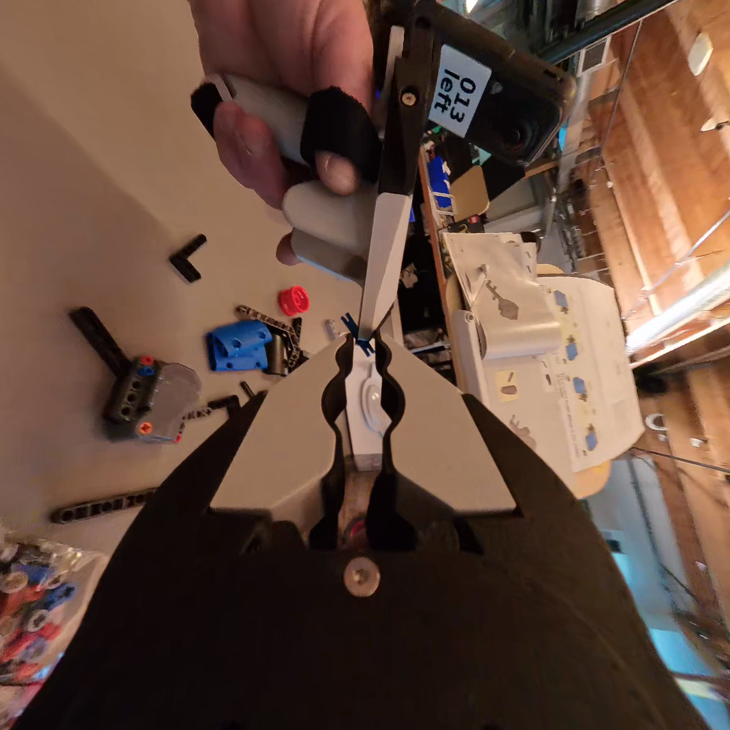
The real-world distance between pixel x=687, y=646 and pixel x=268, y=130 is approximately 793.5 cm.
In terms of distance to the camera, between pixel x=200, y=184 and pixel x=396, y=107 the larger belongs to pixel x=200, y=184.
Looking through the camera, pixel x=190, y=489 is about 6.6 cm away.
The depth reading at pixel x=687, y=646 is 461.1 cm.
